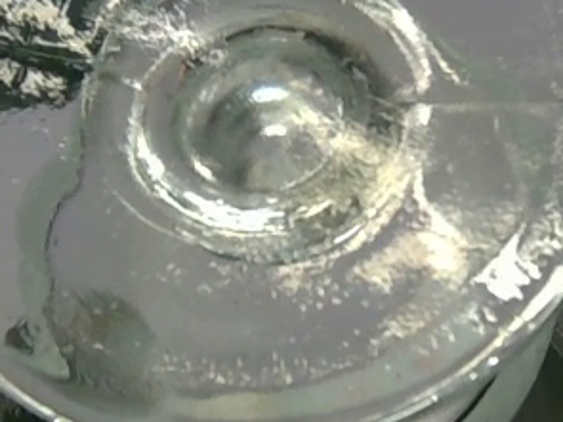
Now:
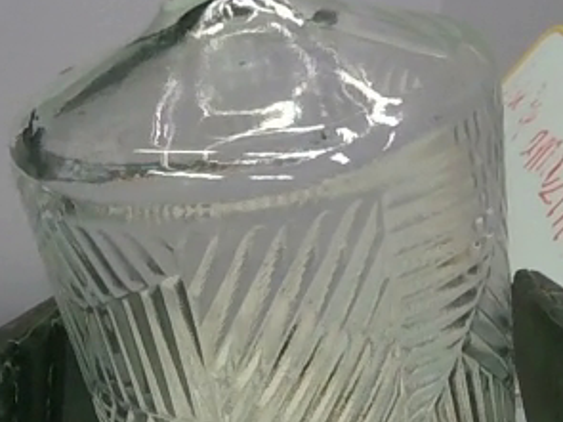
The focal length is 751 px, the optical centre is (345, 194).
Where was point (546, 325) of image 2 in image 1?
on the gripper
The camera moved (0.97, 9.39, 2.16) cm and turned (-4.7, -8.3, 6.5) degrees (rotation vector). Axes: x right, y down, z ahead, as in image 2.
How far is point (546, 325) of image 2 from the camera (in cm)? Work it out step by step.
Same point in image 1: it moves with the camera, so can't triangulate
Estimated depth ≈ 12.1 cm
